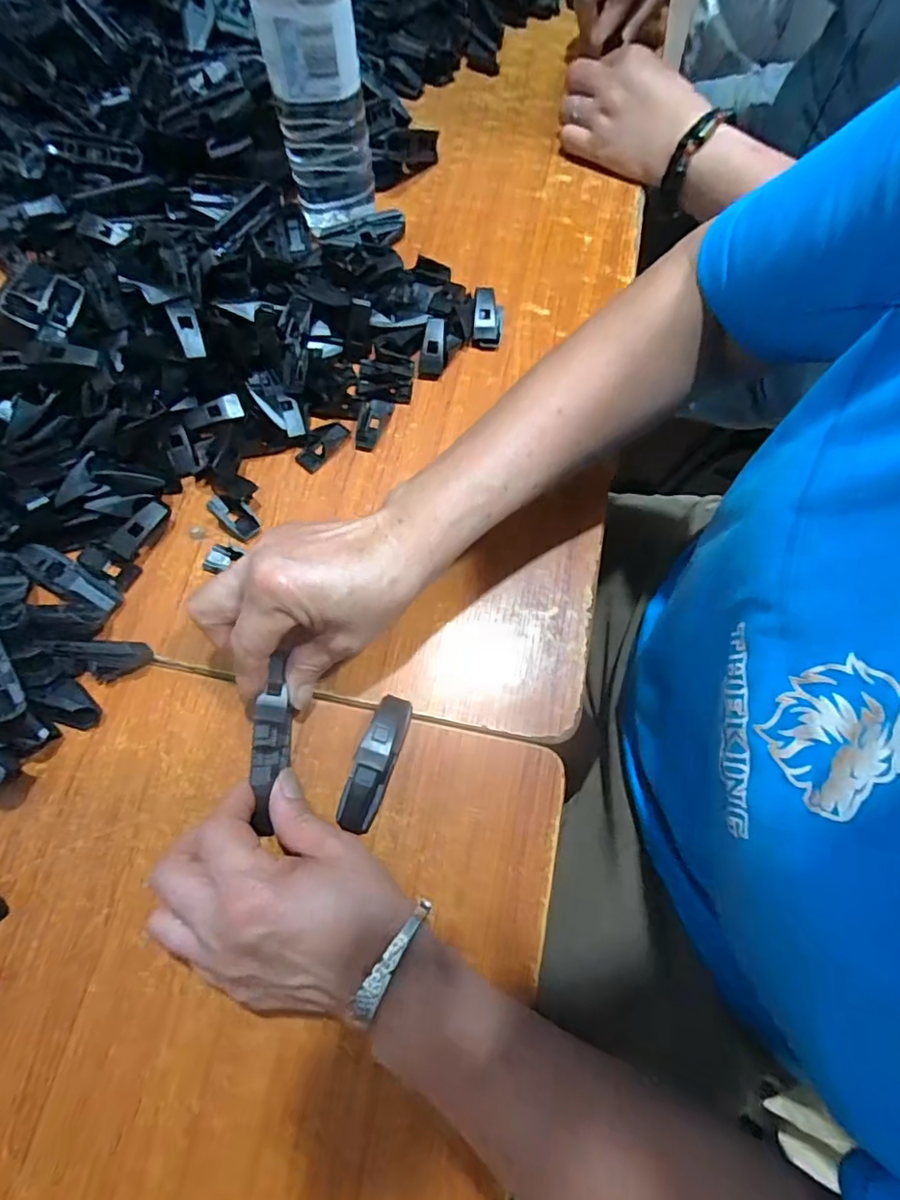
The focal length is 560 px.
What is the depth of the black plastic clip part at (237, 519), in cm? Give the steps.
Edges: (213, 496), (247, 542)
Real span: about 3.9 cm
Span in pixels = sqrt((247 - 213)^2 + (542 - 496)^2) = 57 px
Depth = focal length * real span / span in pixels = 560 * 3.9 / 57 = 38.3 cm
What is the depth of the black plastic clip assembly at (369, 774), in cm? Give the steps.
Edges: (397, 697), (349, 833)
Real span: about 8.2 cm
Span in pixels = sqrt((397 - 349)^2 + (833 - 697)^2) = 144 px
Depth = focal length * real span / span in pixels = 560 * 8.2 / 144 = 31.9 cm
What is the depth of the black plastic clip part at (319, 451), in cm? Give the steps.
Edges: (299, 466), (341, 424)
Real span: about 4.2 cm
Span in pixels = sqrt((341 - 299)^2 + (466 - 424)^2) = 59 px
Depth = focal length * real span / span in pixels = 560 * 4.2 / 59 = 39.9 cm
